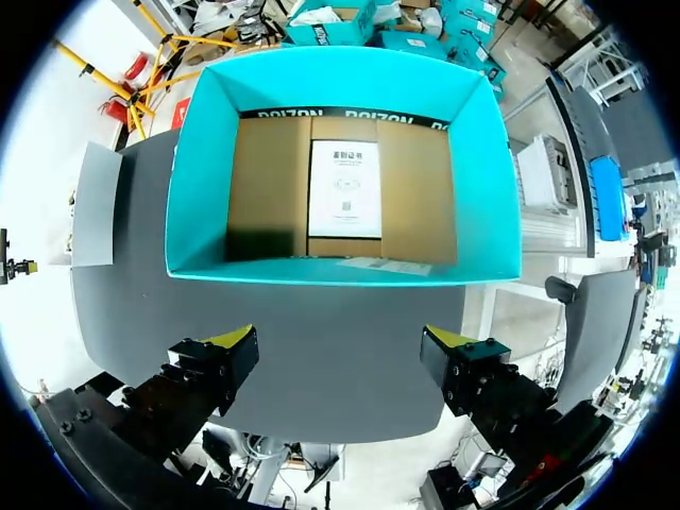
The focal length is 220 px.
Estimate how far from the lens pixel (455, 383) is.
7.3 cm
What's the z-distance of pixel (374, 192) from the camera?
34.6 cm
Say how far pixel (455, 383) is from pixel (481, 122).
33.4 cm
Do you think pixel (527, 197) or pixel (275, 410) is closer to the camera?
pixel (275, 410)
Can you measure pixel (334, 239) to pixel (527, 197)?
139.1 cm
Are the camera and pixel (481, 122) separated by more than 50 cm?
no
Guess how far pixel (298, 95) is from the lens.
28.4 cm
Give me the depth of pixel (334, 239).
34.6 cm
